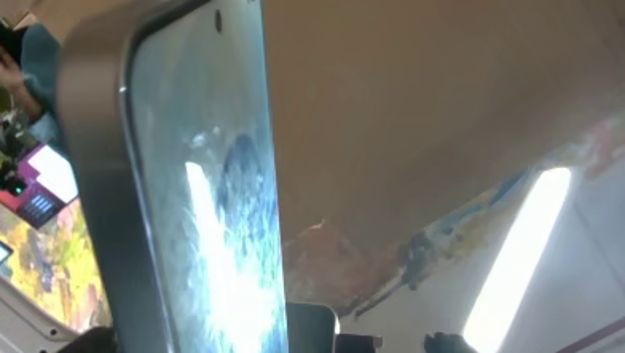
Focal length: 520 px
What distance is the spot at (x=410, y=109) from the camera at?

Roughly 0.91 m from the viewpoint.

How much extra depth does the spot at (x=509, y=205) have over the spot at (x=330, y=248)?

The spot at (x=509, y=205) is farther by 1.51 m.

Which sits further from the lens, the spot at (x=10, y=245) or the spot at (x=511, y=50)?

The spot at (x=10, y=245).

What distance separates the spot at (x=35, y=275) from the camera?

Close to 2.58 m.

